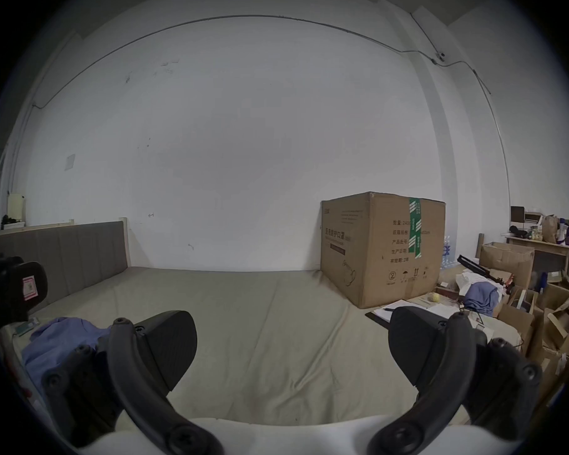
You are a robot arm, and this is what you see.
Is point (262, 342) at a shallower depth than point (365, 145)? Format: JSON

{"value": true}

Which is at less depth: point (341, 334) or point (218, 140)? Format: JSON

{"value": "point (341, 334)"}

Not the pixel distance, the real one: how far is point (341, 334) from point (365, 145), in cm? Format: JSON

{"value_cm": 133.3}

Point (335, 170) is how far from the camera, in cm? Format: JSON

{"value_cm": 122.7}

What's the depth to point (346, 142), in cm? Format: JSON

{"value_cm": 121.4}

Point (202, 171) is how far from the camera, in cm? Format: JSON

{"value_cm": 111.4}

